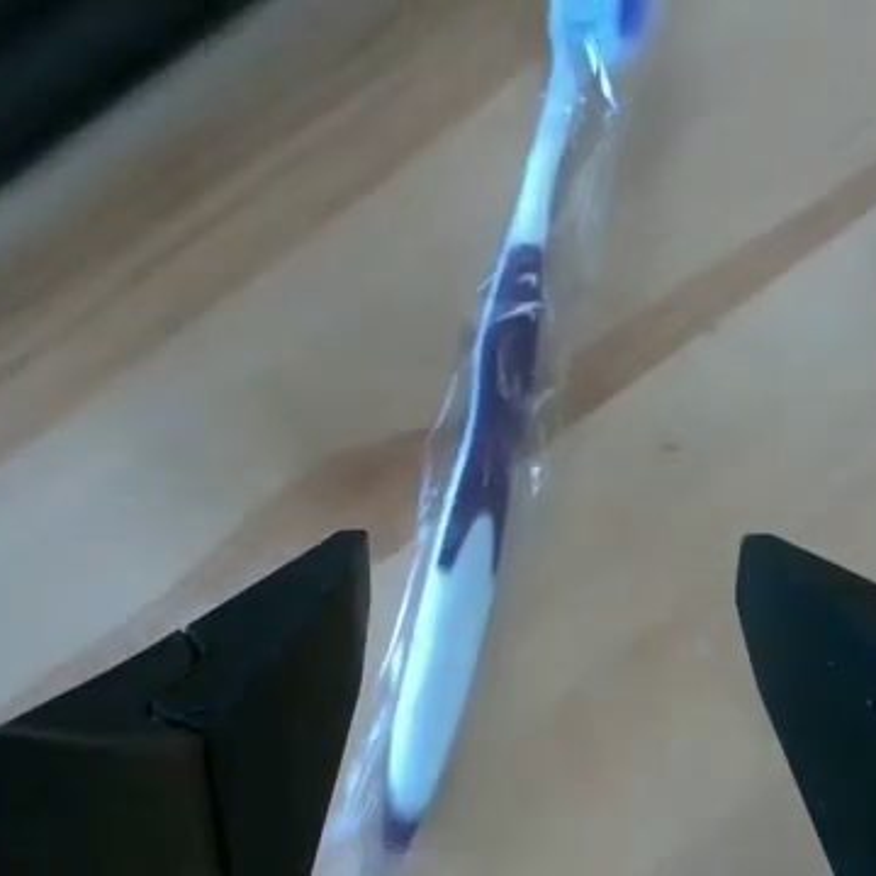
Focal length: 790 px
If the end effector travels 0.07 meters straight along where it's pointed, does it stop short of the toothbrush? nope
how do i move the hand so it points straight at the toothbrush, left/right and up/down left: 0.005 meters, then up: 0.022 meters
